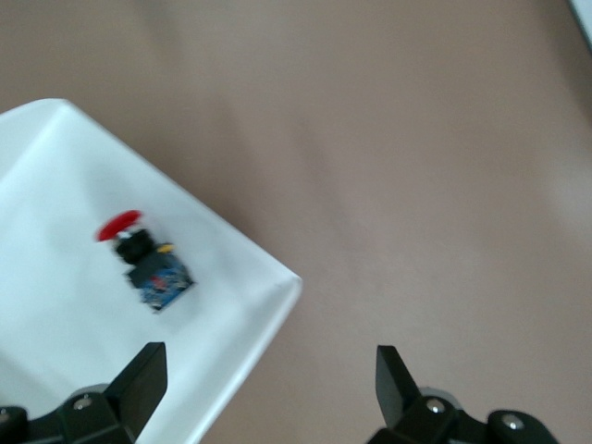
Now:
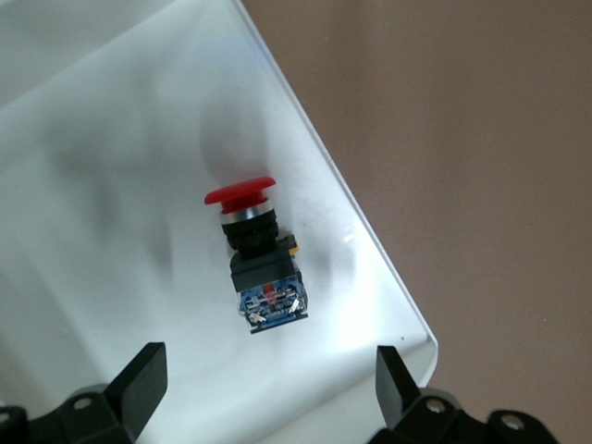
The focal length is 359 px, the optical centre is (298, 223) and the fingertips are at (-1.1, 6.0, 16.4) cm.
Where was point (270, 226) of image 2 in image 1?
[143, 238]
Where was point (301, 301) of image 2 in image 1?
[181, 280]
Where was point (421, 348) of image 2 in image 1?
[291, 286]
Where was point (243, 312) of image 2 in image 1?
[146, 301]
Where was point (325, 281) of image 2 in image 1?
[203, 263]
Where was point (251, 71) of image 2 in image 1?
[107, 152]
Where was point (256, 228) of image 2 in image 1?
[132, 242]
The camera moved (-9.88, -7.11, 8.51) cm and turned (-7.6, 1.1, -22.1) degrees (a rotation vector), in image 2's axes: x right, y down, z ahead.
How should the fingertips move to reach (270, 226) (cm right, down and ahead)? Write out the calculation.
In image 1: (143, 238)
Lens distortion: small
With the camera's turn undone = (143, 238) rotated by (7.6, -1.1, 22.1) degrees = (148, 129)
Shift in x = 148 - 270 = -122 px
Pixels from centre = 148 - 298 = -150 px
Depth = (focal length * move right - pixels from centre * move ahead) / shift = (359 * (-9.88) - (-150) * 8.51) / (-122) = (-3546.92 - (-1276.5)) / (-122) = -2270.42 / (-122) = 18.6 cm
Right of the camera = (x - centre x) * depth / focal length = (270 - 298) * 18.6 / 359 = -1.5 cm
Down from the camera = (y - centre y) * depth / focal length = (226 - 223) * 18.6 / 359 = 0.2 cm
From the fingertips = (right, down, depth) - fingertips = (-1.5, 0.2, 18.6) - (-1.1, 6.0, 16.4) = (-0.4, -5.8, 2.2) cm
Would closing now pinch that exact spot? no
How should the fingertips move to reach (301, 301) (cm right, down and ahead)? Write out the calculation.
In image 1: (181, 280)
Lens distortion: small
With the camera's turn undone = (181, 280) rotated by (7.6, -1.1, 22.1) degrees = (170, 184)
Shift in x = 170 - 301 = -131 px
Pixels from centre = 170 - 298 = -128 px
Depth = (focal length * move right - pixels from centre * move ahead) / shift = (359 * (-9.88) - (-128) * 8.51) / (-131) = (-3546.92 - (-1089.28)) / (-131) = -2457.64 / (-131) = 18.8 cm
Right of the camera = (x - centre x) * depth / focal length = (301 - 298) * 18.8 / 359 = 0.2 cm
Down from the camera = (y - centre y) * depth / focal length = (301 - 223) * 18.8 / 359 = 4.1 cm
From the fingertips = (right, down, depth) - fingertips = (0.2, 4.1, 18.8) - (-1.1, 6.0, 16.4) = (1.3, -1.9, 2.4) cm
Would closing now pinch that exact spot? no
